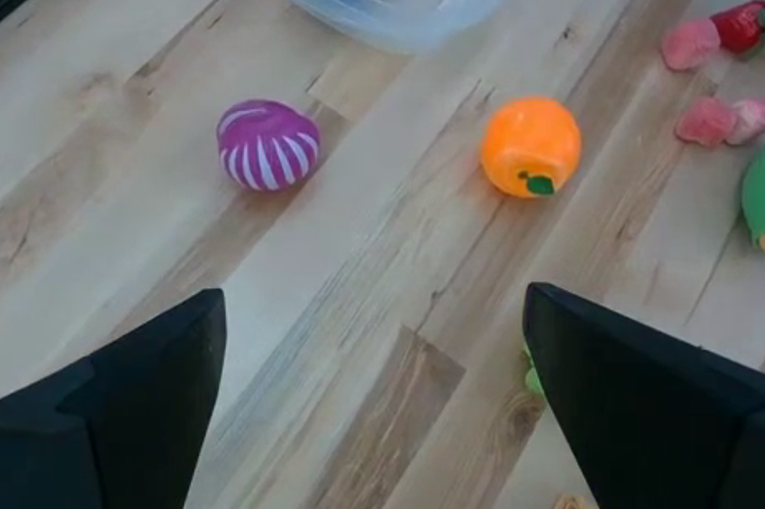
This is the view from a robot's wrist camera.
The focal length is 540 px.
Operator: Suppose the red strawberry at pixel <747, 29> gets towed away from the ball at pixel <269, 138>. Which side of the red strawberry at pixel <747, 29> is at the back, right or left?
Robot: left
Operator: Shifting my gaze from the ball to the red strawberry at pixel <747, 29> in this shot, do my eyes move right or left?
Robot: right
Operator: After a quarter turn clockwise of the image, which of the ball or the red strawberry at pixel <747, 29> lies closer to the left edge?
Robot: the ball
